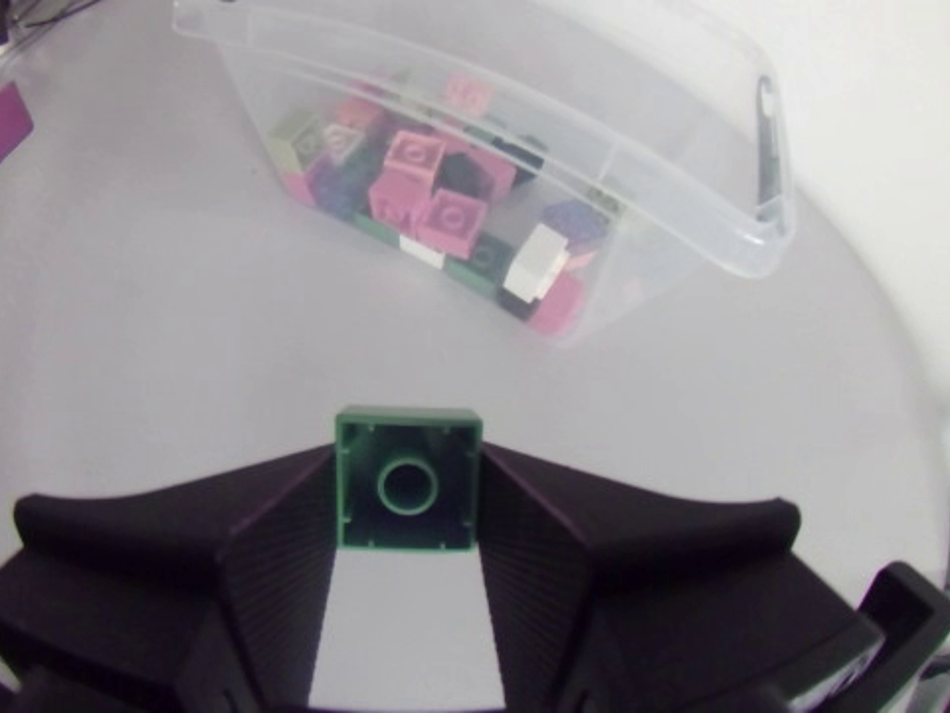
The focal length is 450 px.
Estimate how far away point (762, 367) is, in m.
0.281
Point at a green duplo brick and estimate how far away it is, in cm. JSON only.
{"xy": [406, 448], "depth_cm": 9.2}
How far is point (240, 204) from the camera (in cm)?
31.2
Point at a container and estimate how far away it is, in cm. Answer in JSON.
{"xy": [535, 137], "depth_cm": 12.3}
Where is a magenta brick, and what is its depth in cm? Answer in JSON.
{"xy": [452, 224], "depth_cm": 22.7}
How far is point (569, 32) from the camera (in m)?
0.237
